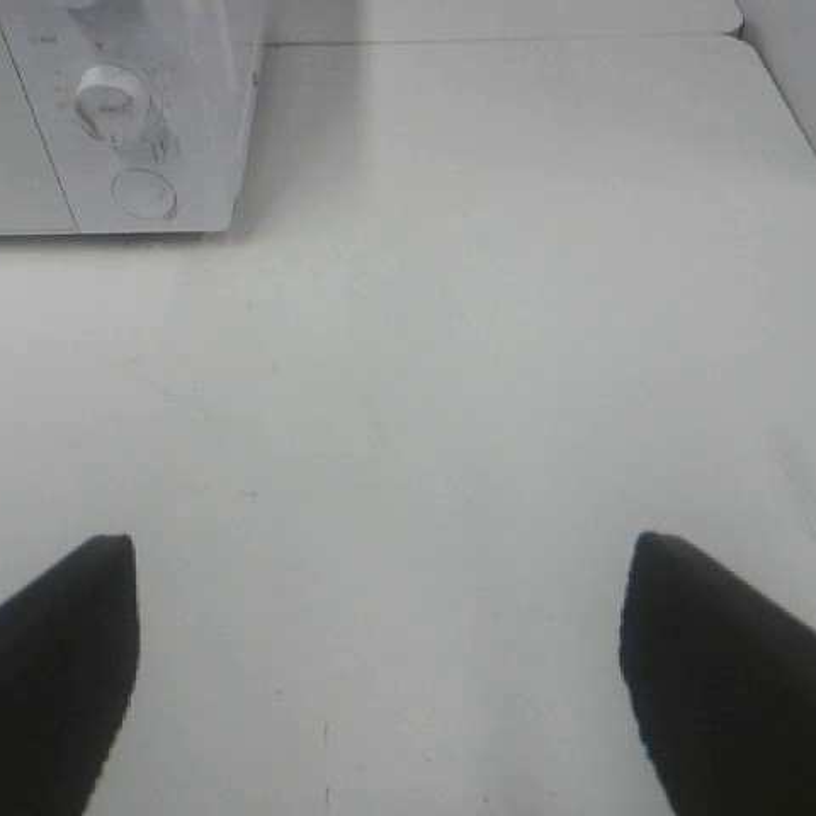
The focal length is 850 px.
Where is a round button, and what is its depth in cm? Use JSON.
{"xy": [145, 194], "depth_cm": 49.9}
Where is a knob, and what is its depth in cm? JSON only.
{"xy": [114, 101], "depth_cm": 43.3}
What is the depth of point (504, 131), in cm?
61.0
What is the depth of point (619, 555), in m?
0.40
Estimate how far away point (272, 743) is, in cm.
34.5
